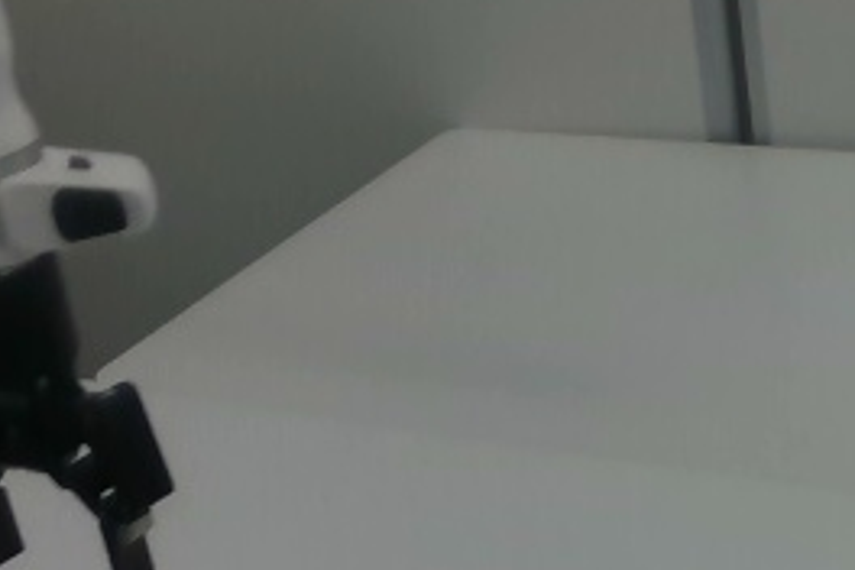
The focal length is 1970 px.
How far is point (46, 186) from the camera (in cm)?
89.2
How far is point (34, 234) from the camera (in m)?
0.90
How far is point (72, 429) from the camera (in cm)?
94.5
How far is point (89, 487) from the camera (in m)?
0.95
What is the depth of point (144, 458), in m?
0.95
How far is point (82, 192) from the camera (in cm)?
89.9
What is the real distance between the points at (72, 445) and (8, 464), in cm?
4.1
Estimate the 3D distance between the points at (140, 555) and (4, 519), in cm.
10.0
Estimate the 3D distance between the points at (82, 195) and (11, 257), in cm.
4.3
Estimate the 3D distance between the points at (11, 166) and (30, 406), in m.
0.12
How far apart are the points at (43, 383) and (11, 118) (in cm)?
12.4
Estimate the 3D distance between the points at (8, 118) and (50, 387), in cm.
12.6
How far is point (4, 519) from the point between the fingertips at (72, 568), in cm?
4.9
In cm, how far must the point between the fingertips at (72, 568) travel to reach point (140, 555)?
5.8
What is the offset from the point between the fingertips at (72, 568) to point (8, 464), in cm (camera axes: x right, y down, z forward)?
-2.1, -5.1, -3.4
